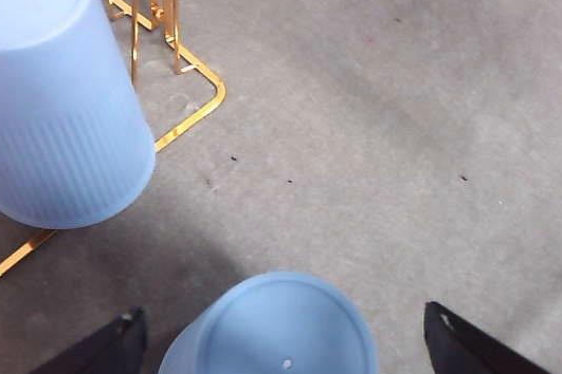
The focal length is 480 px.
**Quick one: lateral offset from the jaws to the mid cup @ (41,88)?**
My estimate is 8.3 centimetres to the left.

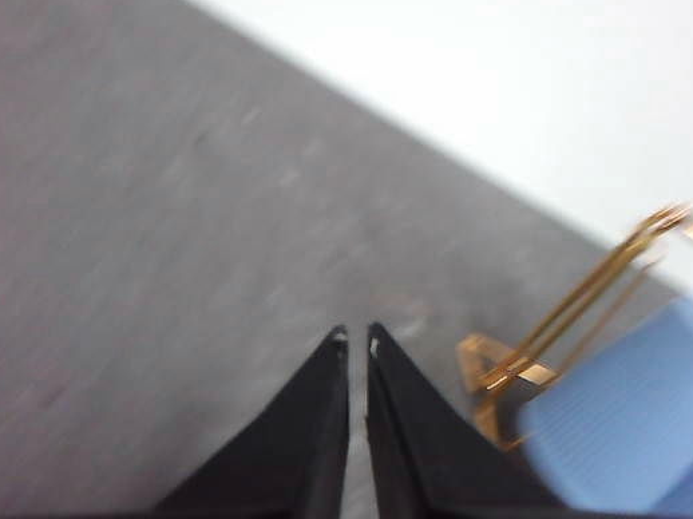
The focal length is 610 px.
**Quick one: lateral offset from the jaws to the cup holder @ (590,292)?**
My estimate is 13.9 centimetres to the right.

